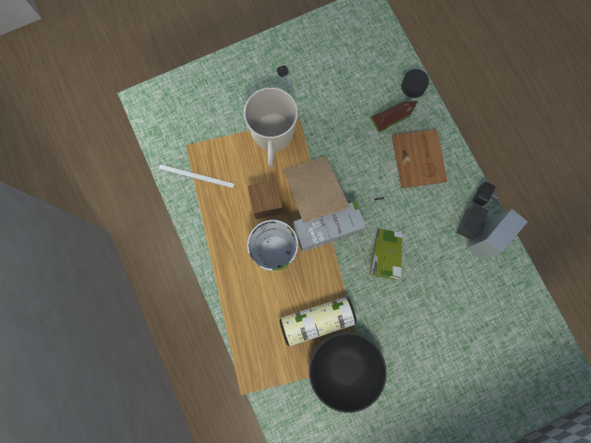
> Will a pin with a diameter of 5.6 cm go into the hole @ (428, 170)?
No.
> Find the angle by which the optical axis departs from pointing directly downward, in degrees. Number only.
11
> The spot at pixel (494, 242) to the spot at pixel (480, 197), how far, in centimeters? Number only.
12.1
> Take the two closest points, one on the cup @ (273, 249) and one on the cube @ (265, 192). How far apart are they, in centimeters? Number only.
3.3
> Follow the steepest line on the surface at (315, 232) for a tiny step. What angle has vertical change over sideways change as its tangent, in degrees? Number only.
0
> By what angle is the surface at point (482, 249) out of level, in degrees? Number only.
90
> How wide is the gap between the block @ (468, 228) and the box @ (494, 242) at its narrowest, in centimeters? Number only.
0.6
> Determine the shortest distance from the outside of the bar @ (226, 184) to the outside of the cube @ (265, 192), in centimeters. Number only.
3.5
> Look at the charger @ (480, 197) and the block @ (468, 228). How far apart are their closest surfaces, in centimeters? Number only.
1.6
